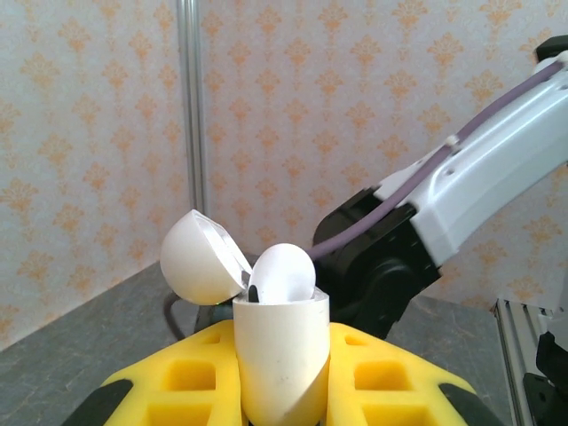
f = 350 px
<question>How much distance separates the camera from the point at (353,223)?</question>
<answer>The depth is 24.8 cm.</answer>
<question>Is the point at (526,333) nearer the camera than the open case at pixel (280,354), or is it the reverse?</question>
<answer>The nearer one is the open case at pixel (280,354).</answer>
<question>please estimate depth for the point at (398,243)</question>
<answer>I'd estimate 22.0 cm.</answer>
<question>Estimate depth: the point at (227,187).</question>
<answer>It's roughly 90.2 cm from the lens.</answer>
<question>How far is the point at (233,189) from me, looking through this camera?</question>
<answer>It's about 89.6 cm away.</answer>
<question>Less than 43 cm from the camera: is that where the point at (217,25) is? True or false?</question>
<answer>False.</answer>
